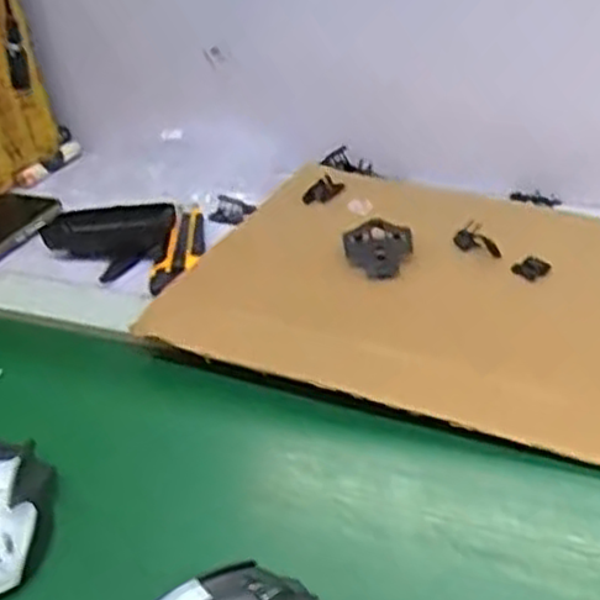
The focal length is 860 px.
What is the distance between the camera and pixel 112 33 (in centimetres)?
103.9

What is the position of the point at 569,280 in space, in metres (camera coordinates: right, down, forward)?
(0.202, -0.013, 0.652)

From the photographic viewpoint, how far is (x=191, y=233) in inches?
30.05

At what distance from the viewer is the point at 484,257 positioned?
68.3 centimetres

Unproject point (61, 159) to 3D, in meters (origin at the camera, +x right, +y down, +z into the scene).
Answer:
(-0.250, -0.143, 0.944)

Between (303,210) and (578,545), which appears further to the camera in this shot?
(303,210)

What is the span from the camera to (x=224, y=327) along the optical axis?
62.6 cm

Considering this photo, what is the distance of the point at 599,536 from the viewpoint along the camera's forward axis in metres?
0.448

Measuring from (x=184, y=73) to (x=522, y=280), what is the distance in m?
0.606

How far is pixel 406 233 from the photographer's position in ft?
2.314

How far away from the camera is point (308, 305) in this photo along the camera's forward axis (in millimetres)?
639

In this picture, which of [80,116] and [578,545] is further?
[80,116]

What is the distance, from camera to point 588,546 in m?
0.444

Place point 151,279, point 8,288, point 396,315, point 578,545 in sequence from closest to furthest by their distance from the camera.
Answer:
point 578,545 → point 396,315 → point 151,279 → point 8,288

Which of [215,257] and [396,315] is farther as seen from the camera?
[215,257]

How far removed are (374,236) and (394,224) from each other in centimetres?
2.7

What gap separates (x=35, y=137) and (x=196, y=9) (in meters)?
0.243

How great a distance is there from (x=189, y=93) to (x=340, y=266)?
538 millimetres

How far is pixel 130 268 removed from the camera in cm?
75.3

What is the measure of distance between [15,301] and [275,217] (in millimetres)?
240

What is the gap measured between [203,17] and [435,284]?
53.9 centimetres

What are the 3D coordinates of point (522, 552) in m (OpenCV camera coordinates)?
(0.119, 0.135, 0.445)

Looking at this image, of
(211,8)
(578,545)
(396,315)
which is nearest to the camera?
(578,545)
